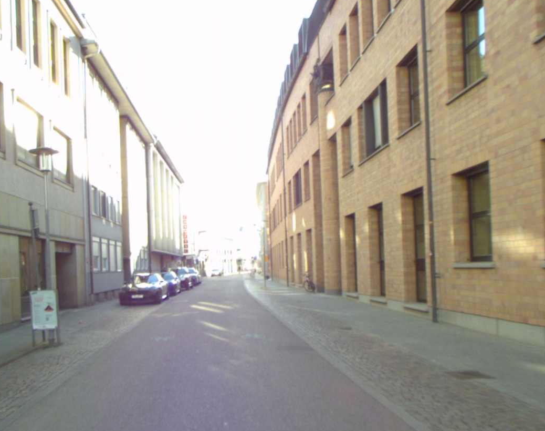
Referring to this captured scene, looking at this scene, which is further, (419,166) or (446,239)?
(419,166)

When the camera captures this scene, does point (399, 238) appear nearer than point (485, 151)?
No

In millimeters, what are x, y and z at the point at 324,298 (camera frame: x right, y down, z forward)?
(2212, 3863, 22317)

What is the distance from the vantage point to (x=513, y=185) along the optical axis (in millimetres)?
9570

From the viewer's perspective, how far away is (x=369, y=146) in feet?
59.2

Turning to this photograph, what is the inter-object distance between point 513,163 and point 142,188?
28.7 m

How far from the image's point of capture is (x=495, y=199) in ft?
33.1

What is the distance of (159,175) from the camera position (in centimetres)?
4132

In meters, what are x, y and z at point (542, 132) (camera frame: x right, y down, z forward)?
(4.29, -1.29, 8.85)

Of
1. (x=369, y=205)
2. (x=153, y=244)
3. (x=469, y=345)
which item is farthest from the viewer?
(x=153, y=244)

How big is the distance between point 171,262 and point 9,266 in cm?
3749

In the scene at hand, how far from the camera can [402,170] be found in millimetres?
14635

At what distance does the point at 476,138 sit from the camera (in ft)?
35.4

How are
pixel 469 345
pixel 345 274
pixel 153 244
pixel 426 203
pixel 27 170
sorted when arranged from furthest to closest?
1. pixel 153 244
2. pixel 345 274
3. pixel 27 170
4. pixel 426 203
5. pixel 469 345

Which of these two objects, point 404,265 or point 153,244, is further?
point 153,244

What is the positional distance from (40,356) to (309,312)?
32.6 ft

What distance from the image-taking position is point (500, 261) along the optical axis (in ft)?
32.5

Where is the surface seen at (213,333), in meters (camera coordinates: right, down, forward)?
(-1.52, 2.95, 11.60)

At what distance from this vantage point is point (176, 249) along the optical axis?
169 ft

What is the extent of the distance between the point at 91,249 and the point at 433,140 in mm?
14532

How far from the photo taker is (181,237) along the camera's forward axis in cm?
5785

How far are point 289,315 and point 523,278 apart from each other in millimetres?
7847

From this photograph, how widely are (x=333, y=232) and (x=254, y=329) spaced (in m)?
11.6
